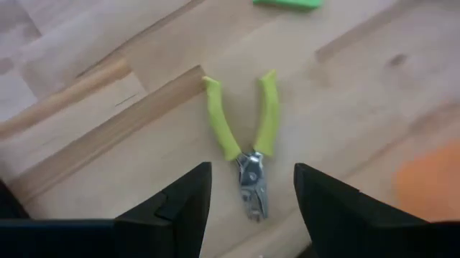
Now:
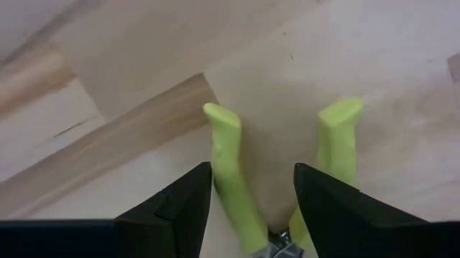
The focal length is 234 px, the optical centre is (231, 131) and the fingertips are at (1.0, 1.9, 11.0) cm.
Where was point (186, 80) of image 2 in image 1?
[191, 69]
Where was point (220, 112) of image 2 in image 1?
[211, 78]
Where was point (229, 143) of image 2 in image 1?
[216, 94]
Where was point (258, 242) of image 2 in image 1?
[234, 151]
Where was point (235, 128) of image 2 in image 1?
[218, 86]
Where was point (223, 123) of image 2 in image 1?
[213, 83]
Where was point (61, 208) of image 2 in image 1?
[115, 152]
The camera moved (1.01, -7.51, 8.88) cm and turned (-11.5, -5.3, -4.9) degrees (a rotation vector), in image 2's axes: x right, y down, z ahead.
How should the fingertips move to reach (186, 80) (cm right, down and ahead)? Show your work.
Match in image 1: (191, 69)
Lens distortion: small
Without the rotation = (191, 69) rotated by (11.5, 5.3, 4.9) degrees = (219, 14)
Disparity in y = 14 - 80 = -66 px
Pixels from centre = 14 - 131 = -117 px
Depth = (focal length * move down - pixels from centre * move ahead) / disparity = (234 * (-7.51) - (-117) * 8.88) / (-66) = (-1757.34 - (-1038.96)) / (-66) = -718.38 / (-66) = 10.9 cm
Right of the camera = (x - centre x) * depth / focal length = (186 - 231) * 10.9 / 234 = -2.1 cm
Down from the camera = (y - centre y) * depth / focal length = (80 - 131) * 10.9 / 234 = -2.4 cm
From the fingertips = (right, down, depth) - fingertips = (-2.1, -2.4, 10.9) - (1.0, 1.9, 11.0) = (-3.1, -4.3, -0.1) cm
Between the fingers? no
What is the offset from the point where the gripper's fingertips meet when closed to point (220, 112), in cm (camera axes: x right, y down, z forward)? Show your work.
Match in image 1: (211, 78)
Lens distortion: small
Without the rotation = (211, 78) rotated by (11.5, 5.3, 4.9) degrees = (239, 25)
Disparity in y = 25 - 112 = -87 px
Pixels from centre = 25 - 131 = -106 px
Depth = (focal length * move down - pixels from centre * move ahead) / disparity = (234 * (-7.51) - (-106) * 8.88) / (-87) = (-1757.34 - (-941.28)) / (-87) = -816.06 / (-87) = 9.4 cm
Right of the camera = (x - centre x) * depth / focal length = (220 - 231) * 9.4 / 234 = -0.4 cm
Down from the camera = (y - centre y) * depth / focal length = (112 - 131) * 9.4 / 234 = -0.8 cm
From the fingertips = (right, down, depth) - fingertips = (-0.4, -0.8, 9.4) - (1.0, 1.9, 11.0) = (-1.4, -2.7, -1.6) cm
Between the fingers? no
